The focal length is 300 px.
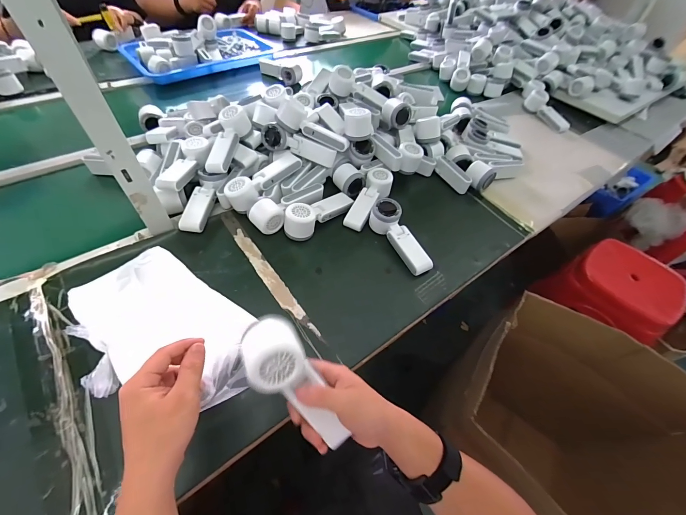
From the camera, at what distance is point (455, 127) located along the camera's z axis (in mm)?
869

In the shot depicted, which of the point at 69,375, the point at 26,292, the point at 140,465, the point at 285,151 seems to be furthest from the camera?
the point at 285,151

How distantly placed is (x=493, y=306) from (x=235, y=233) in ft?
4.100

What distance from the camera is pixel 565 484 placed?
1.023 meters

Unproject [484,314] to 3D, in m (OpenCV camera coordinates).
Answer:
(0.650, 0.261, 1.392)

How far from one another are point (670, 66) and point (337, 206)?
1.367 metres

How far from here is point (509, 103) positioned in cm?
99.1

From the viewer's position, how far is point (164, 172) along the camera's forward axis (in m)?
0.614

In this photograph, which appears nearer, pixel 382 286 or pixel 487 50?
pixel 382 286

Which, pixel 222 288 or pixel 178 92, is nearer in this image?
pixel 222 288

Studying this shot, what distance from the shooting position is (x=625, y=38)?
44.13 inches

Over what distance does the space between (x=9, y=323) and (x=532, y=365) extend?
4.186ft

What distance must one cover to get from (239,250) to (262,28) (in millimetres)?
1248

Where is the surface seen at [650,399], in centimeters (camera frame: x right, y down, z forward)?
(75.2, 34.7, 74.2)

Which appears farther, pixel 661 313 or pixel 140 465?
pixel 661 313

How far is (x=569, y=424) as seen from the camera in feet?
3.195

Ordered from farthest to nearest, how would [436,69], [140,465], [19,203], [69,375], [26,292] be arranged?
[19,203], [436,69], [26,292], [69,375], [140,465]

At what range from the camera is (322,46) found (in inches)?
51.05

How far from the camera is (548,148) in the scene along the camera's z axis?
888 millimetres

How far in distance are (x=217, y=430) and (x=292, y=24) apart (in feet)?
4.883

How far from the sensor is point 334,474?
508 mm

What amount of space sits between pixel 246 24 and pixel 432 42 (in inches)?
31.95

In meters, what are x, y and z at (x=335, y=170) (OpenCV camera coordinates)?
(-0.016, -0.196, 0.684)
